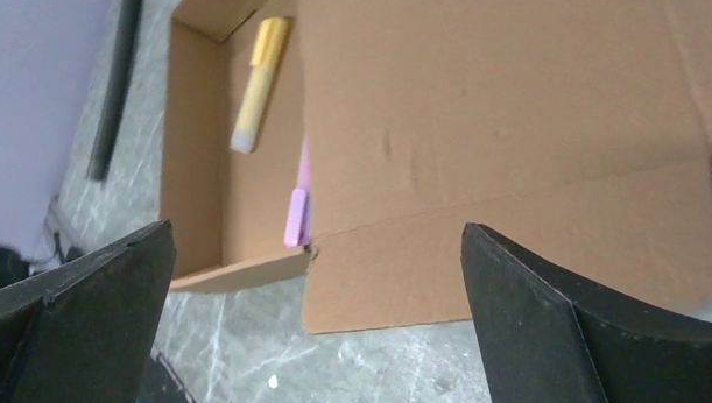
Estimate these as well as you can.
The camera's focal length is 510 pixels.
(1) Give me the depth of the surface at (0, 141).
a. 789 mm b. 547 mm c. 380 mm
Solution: a.
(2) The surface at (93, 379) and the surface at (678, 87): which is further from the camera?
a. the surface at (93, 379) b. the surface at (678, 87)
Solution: b.
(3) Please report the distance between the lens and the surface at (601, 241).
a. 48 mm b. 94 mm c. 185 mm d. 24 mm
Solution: c.
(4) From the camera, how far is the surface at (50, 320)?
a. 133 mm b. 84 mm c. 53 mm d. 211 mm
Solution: b.
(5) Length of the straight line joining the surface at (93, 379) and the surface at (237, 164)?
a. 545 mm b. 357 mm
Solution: b.
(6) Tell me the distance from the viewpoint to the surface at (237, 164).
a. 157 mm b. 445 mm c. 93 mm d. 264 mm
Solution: b.
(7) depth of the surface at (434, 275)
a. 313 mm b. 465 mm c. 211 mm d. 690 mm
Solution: c.
